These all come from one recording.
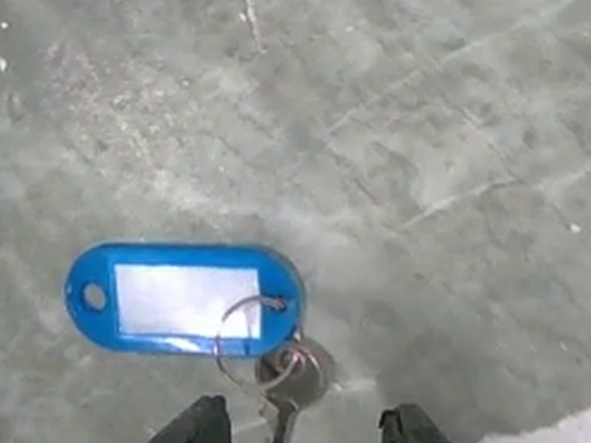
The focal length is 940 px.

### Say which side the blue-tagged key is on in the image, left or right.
left

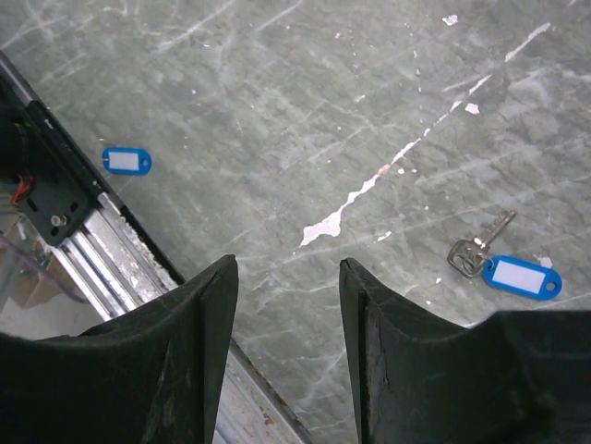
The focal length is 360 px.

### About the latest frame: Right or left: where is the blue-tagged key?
right

